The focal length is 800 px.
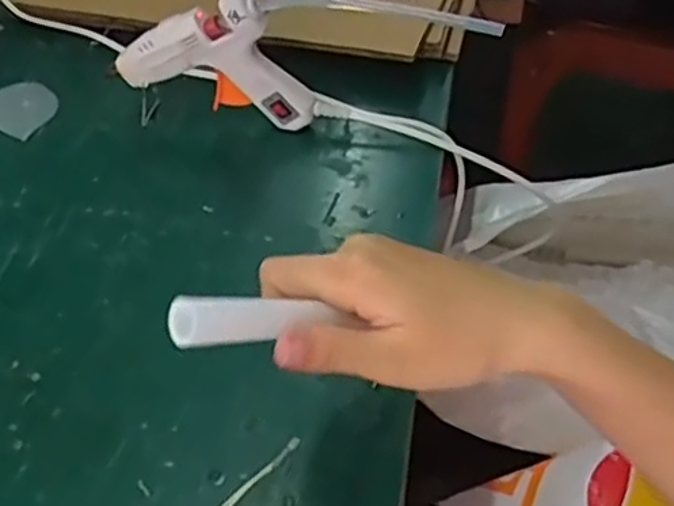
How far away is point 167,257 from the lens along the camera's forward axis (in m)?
0.508

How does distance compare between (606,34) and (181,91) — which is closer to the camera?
(181,91)

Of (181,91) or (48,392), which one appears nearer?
(48,392)

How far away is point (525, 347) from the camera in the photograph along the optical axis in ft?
1.101

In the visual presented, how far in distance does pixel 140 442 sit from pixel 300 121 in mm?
271

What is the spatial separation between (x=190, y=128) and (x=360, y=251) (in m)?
0.306

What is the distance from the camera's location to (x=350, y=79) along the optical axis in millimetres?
653

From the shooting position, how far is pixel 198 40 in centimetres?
54.0

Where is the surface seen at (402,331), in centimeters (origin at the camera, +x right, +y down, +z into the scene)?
(2.5, 3.1, 32.6)

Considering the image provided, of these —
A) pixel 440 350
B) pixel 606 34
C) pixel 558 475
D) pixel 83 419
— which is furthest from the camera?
pixel 606 34

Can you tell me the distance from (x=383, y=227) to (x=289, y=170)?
3.50 inches

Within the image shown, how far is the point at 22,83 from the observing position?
2.102 feet

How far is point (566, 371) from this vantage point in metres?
0.341

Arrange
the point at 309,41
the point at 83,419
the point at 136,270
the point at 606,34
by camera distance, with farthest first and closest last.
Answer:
1. the point at 606,34
2. the point at 309,41
3. the point at 136,270
4. the point at 83,419

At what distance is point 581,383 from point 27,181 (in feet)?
1.341

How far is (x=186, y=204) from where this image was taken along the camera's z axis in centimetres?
54.3

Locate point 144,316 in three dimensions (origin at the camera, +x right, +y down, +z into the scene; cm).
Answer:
(-11.6, 3.9, 47.5)

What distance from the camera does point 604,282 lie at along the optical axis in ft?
2.809

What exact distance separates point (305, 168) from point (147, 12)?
26.9cm

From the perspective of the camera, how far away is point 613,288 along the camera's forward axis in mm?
847

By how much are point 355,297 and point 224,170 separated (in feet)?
0.880

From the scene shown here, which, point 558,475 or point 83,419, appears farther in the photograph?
point 558,475

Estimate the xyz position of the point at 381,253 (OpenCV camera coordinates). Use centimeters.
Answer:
(1.8, 0.0, 33.8)
